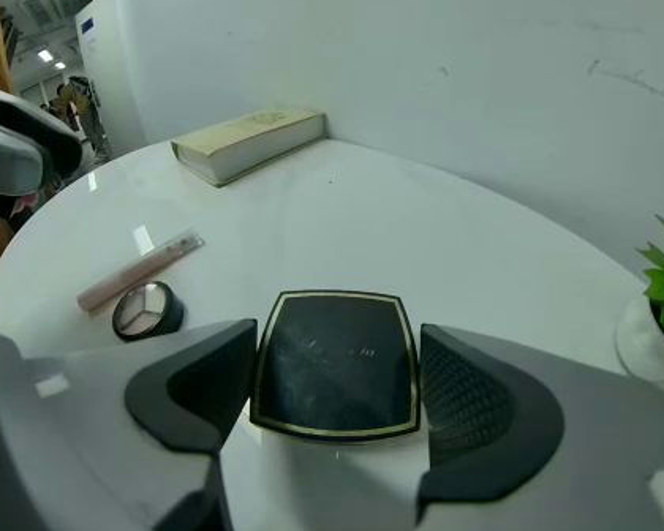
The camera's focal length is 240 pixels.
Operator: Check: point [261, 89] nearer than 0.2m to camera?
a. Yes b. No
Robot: b. No
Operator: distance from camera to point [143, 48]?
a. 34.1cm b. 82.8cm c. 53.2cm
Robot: b. 82.8cm
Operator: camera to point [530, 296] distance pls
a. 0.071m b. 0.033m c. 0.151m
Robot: c. 0.151m
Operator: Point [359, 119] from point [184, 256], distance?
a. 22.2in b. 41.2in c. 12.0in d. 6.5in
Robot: c. 12.0in
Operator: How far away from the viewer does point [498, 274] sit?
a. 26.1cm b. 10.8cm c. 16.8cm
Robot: c. 16.8cm
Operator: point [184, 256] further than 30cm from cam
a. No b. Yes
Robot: a. No
